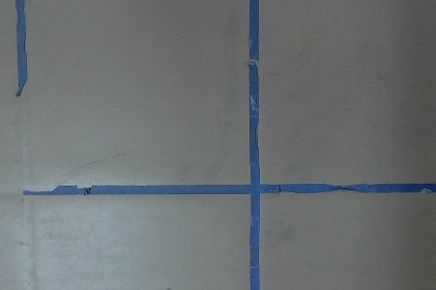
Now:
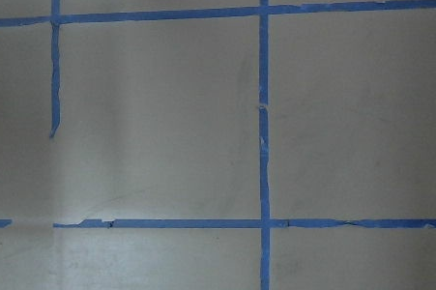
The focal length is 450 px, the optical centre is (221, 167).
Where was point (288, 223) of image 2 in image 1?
[280, 189]
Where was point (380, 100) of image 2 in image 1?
[379, 56]
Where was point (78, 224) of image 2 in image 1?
[51, 191]
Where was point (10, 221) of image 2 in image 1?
out of view
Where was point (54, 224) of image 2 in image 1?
[24, 191]
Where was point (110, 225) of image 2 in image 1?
[87, 192]
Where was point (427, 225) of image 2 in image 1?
[425, 190]
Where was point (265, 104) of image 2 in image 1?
[255, 60]
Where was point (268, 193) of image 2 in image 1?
[258, 157]
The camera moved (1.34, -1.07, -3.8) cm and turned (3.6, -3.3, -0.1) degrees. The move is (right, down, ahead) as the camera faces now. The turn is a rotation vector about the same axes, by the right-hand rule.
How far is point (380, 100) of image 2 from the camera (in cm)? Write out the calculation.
Match in image 1: (379, 56)
Lens distortion: small
Without the rotation = (379, 56) rotated by (-3.6, 3.3, 0.1) degrees = (407, 84)
Parallax in x = 407 − 380 = 27 px
Pixels from centre = 407 − 221 = 186 px
Depth = (focal length × move right − pixels from centre × move ahead) / parallax = (450 × 1.34 − 186 × (-3.8)) / 27 = (603 − (-706.8)) / 27 = 1309.8 / 27 = 48.5 cm
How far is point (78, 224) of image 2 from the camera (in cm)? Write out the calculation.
Match in image 1: (51, 191)
Lens distortion: small
Without the rotation = (51, 191) rotated by (-3.6, 3.3, 0.1) degrees = (79, 218)
Parallax in y = 218 − 224 = -6 px, too small to triangulate
Depth by eye ≈ 53.0 cm
